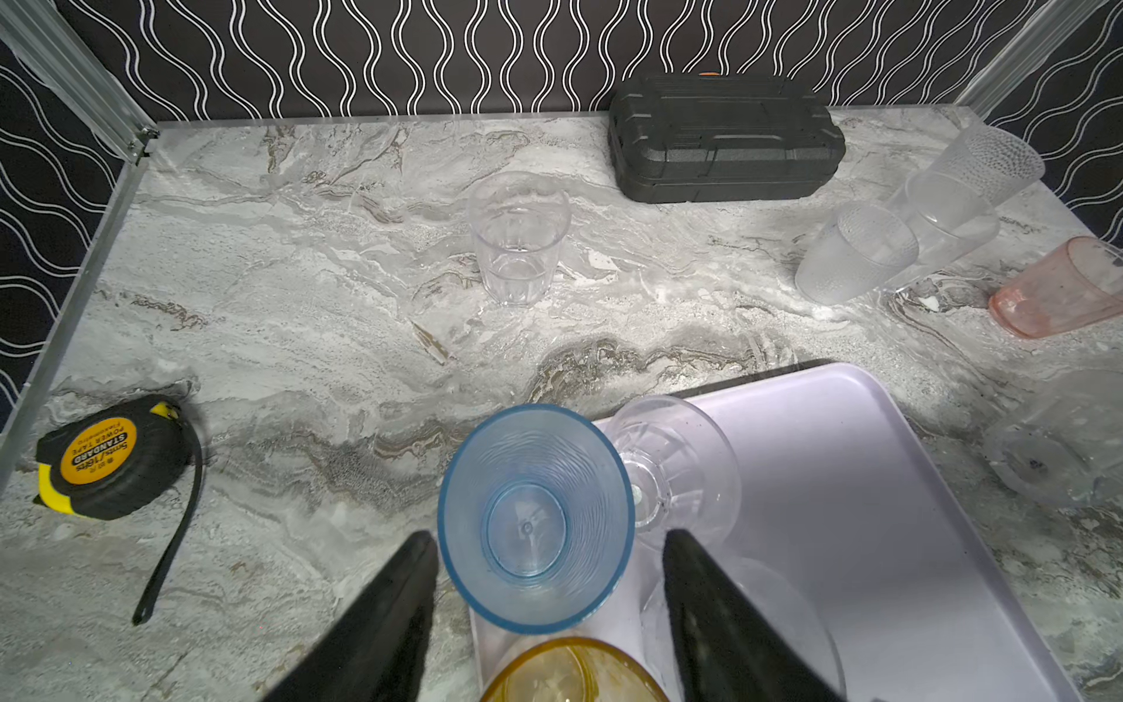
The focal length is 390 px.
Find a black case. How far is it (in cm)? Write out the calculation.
Position in the image: (708, 137)
Opposite edges: (725, 76), (728, 200)
Apparent size = sqrt((728 - 725)^2 + (200 - 76)^2) = 124 px
Actual size: about 14.1 cm
Depth = focal length * actual size / apparent size = 390 * 14.1 / 124 = 44.3 cm
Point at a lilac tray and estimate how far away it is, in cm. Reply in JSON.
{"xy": [851, 515], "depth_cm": 31.0}
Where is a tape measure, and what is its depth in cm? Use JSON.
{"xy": [111, 459], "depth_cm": 25.2}
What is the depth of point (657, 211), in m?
0.448
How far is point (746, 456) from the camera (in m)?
0.325
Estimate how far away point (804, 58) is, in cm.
55.0
